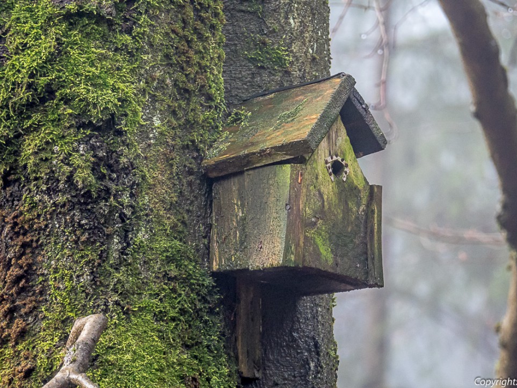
Before the grasp: does the birdhouse at pixel column 299, row 190 fit within a 100 mm grip aperture?
A. Yes
B. No
B.
Depth estimate for the birdhouse roof at pixel column 293, row 126, please.
A. 578 mm
B. 1091 mm
B.
Depth reading at the birdhouse at pixel column 299, row 190?
A. 1700 mm
B. 1061 mm
C. 663 mm
D. 2724 mm
B.
Please report the distance between the lens and the wooden plank at pixel column 335, row 212.
A. 1126 mm
B. 1687 mm
A.
